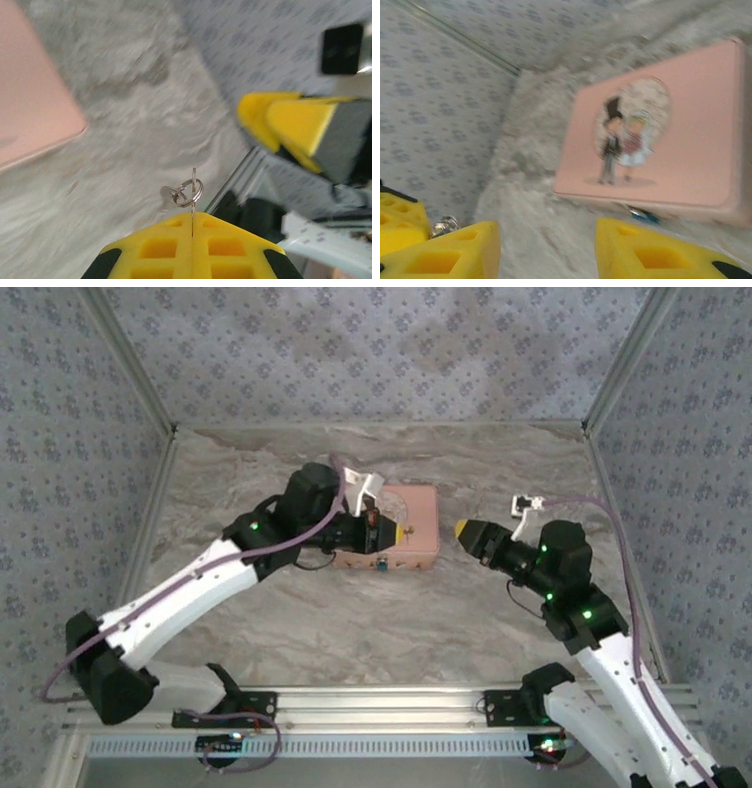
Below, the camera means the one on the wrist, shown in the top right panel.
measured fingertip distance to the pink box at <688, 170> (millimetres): 218
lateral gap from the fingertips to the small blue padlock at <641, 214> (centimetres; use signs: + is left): -11
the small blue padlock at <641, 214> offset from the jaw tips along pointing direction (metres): 0.18
